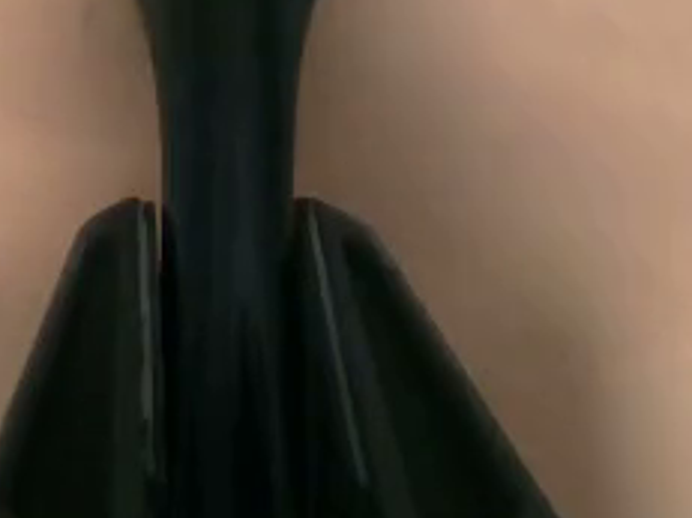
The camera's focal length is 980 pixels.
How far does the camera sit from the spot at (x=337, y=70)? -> ~15.8 centimetres
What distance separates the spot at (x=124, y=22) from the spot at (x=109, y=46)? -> ~0.5 centimetres
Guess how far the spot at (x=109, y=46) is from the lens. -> ~15.4 centimetres
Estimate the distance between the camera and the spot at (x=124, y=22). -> ~15.5 centimetres
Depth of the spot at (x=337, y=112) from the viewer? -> ~15.6 centimetres
